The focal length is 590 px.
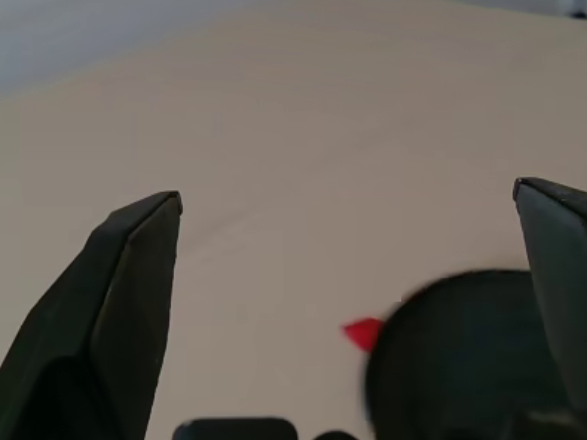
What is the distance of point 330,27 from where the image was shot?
0.82 metres

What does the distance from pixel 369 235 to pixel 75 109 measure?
40.2 cm

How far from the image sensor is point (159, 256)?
4.39 inches

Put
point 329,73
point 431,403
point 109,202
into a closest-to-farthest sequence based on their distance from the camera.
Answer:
1. point 431,403
2. point 109,202
3. point 329,73

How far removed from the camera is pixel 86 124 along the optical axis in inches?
24.56

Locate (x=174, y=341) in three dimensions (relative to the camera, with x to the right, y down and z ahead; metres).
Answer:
(-0.072, 0.073, 0.364)

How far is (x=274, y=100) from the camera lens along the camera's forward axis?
635mm

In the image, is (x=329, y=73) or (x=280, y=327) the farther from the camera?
(x=329, y=73)

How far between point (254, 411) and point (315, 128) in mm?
319

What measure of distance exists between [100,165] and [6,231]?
0.352 ft

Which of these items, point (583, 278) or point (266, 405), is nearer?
point (583, 278)

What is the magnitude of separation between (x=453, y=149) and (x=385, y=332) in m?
0.23

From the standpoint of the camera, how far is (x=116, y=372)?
0.09 m

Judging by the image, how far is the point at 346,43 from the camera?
2.491 feet

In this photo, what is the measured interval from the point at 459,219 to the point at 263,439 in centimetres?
39.1

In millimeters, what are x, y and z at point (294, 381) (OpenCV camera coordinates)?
(1, 89, 332)

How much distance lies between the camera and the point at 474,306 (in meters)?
0.35

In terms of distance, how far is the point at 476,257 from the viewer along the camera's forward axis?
0.40 metres

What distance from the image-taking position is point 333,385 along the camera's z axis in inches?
12.84

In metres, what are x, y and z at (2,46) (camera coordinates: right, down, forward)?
(-0.404, -0.241, 0.809)

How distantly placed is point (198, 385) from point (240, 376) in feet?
0.08

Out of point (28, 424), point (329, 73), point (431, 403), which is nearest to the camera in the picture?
point (28, 424)

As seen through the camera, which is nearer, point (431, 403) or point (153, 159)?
point (431, 403)
